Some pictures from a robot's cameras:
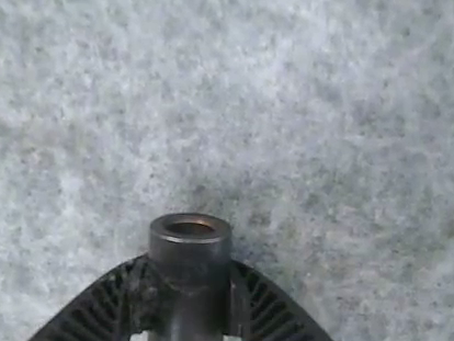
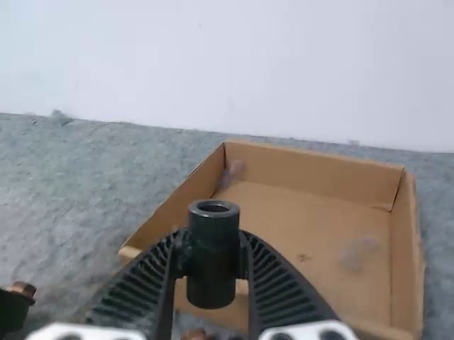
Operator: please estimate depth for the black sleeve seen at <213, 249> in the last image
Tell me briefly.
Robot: The depth is 10.8 cm.
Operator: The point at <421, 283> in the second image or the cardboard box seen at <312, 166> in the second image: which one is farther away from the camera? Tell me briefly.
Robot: The cardboard box seen at <312, 166> in the second image, by depth.
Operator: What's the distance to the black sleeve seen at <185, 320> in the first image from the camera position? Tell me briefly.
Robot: I'd estimate 10.8 cm.
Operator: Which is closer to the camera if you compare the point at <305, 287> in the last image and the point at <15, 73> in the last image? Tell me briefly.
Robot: The point at <305, 287> in the last image is in front.
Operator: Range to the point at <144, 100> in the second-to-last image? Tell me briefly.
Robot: Looks like 11.9 cm.
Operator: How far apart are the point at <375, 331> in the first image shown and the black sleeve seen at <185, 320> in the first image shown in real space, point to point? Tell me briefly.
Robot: I get 5.6 cm.
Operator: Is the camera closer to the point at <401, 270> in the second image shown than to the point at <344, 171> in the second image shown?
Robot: yes
